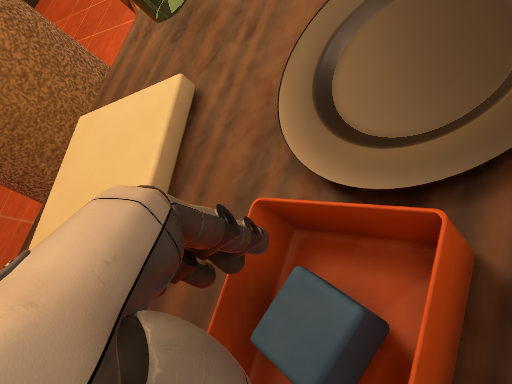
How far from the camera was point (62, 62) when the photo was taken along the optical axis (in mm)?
1079

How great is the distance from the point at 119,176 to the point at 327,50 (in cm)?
27.1

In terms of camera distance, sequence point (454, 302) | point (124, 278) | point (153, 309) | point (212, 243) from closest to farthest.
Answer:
point (124, 278) < point (212, 243) < point (454, 302) < point (153, 309)

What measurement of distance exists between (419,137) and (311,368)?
0.179 metres

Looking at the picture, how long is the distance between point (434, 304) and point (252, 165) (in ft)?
0.804

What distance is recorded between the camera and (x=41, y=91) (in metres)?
1.033

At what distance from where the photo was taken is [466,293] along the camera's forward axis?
0.265 m

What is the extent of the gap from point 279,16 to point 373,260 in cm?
33.1

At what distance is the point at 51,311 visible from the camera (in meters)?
0.081

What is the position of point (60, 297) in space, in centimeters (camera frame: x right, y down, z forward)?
(-3.7, 2.0, 8.6)

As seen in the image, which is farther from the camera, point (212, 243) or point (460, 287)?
point (460, 287)

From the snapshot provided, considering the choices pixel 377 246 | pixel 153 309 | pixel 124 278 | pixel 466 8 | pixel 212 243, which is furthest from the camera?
pixel 153 309

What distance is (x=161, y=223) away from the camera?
0.417ft

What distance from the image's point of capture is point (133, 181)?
49.9cm

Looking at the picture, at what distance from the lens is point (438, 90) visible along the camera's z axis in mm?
341

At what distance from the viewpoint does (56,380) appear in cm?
7.3

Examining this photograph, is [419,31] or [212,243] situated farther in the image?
[419,31]

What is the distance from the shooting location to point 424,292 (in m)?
0.283

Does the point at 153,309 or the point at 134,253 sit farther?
the point at 153,309

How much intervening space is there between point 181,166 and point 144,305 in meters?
0.411

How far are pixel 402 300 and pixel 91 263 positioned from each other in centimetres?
23.7

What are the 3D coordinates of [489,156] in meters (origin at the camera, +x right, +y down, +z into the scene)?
(0.146, -0.022, 0.282)

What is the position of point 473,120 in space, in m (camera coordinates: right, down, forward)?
(0.146, -0.048, 0.302)
